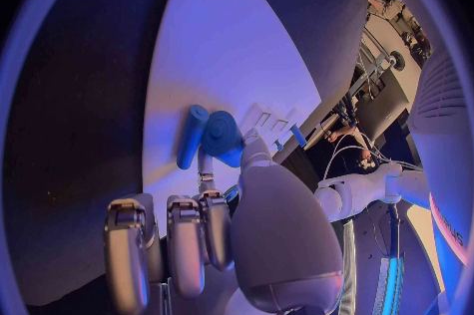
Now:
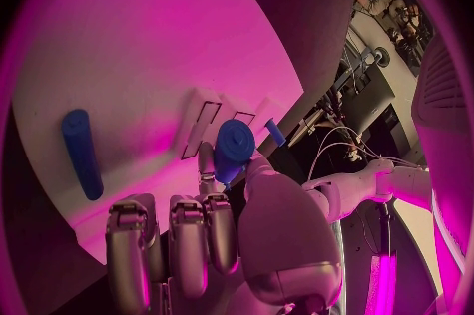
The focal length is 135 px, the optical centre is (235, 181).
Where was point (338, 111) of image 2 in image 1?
[353, 116]
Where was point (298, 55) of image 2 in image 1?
[319, 75]
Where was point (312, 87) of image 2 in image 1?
[329, 96]
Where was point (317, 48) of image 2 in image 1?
[334, 67]
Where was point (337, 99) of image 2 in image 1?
[352, 105]
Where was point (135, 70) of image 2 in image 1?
[232, 89]
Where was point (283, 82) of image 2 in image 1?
[307, 96]
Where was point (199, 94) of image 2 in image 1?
[259, 107]
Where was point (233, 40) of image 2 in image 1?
[282, 74]
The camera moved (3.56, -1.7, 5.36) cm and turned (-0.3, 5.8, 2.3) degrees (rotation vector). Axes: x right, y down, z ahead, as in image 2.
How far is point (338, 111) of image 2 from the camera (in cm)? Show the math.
Same point in image 1: (353, 116)
Lens distortion: too large to triangulate
Depth ≈ 57.6 cm
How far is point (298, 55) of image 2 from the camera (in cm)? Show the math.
Same point in image 1: (319, 75)
Lens distortion: too large to triangulate
Depth ≈ 14.1 cm
